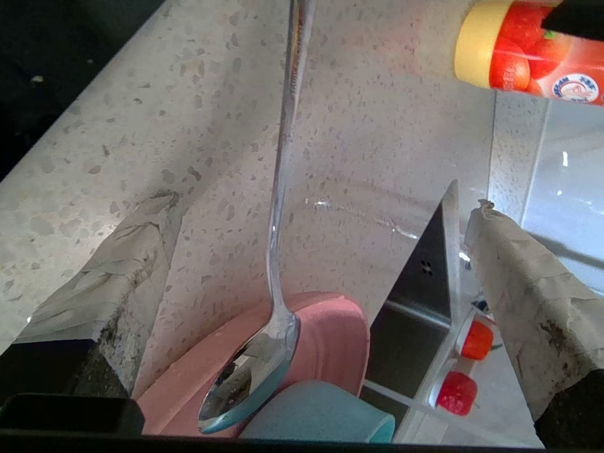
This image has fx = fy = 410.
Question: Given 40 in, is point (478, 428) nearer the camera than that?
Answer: yes

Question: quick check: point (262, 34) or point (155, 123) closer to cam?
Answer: point (155, 123)

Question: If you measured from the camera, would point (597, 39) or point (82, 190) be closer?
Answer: point (82, 190)

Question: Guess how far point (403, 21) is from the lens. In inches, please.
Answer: approx. 8.9 in

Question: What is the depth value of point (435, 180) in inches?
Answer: approx. 14.7 in

